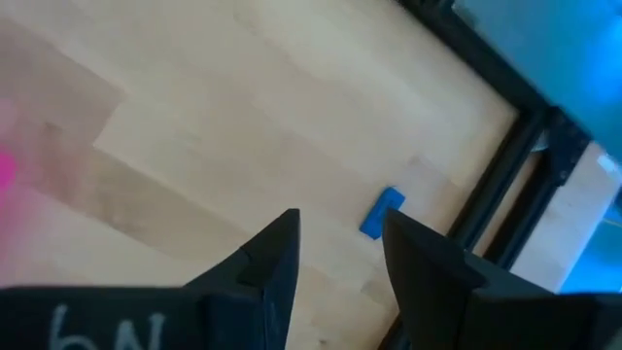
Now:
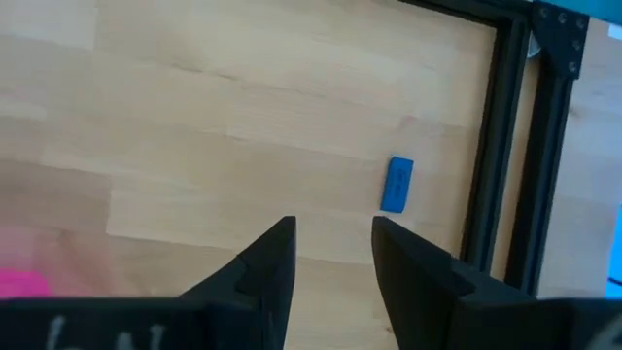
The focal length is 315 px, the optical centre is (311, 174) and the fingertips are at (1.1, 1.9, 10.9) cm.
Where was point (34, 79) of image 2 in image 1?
out of view
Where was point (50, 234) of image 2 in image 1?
[35, 122]
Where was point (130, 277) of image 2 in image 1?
[99, 197]
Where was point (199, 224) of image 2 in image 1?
[190, 175]
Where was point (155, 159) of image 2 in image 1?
[173, 95]
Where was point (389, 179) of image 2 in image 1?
[378, 205]
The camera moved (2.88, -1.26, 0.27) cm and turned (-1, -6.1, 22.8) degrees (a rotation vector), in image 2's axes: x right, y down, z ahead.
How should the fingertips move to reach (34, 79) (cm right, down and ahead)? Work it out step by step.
Same point in image 1: out of view, so can't triangulate
Estimated depth ≈ 23.5 cm
Right of the camera ≈ -20.9 cm
Down from the camera ≈ -7.2 cm
Offset = (right, down, depth) - fingertips = (-20.9, -7.2, 23.5) - (1.1, 1.9, 10.9) = (-22.0, -9.1, 12.6) cm
Between the fingers? no
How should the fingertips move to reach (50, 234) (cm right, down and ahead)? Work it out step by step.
Same point in image 1: (35, 122)
Lens distortion: small
With the camera's turn undone = (35, 122) rotated by (1, 6.1, -22.8) degrees = (89, 217)
Disparity in x = 89 - 50 = 39 px
Pixels from centre = 89 - 311 = -222 px
Depth = (focal length × move right - pixels from centre × move ahead) / disparity = (315 × 2.88 - (-222) × 0.27) / 39 = (907.2 - (-59.94)) / 39 = 967.14 / 39 = 24.8 cm
Right of the camera ≈ -20.9 cm
Down from the camera ≈ 4.8 cm
Offset = (right, down, depth) - fingertips = (-20.9, 4.8, 24.8) - (1.1, 1.9, 10.9) = (-22.0, 2.9, 13.9) cm
Between the fingers? no
